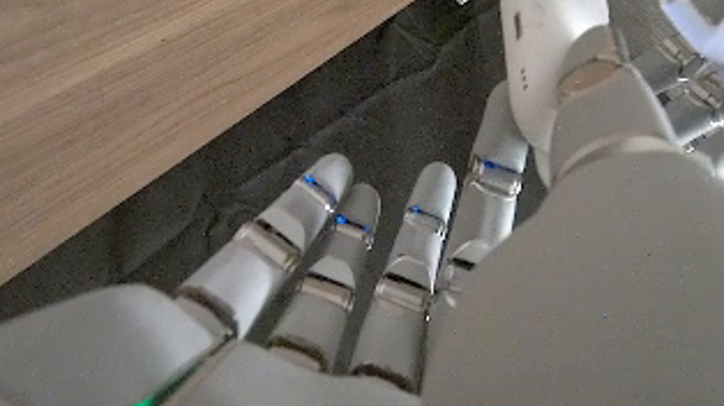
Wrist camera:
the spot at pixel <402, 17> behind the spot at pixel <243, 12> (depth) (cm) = 32
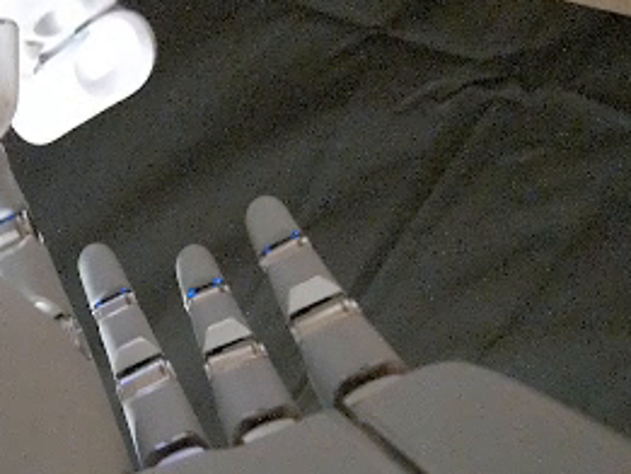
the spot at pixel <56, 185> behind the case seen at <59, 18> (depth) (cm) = 50
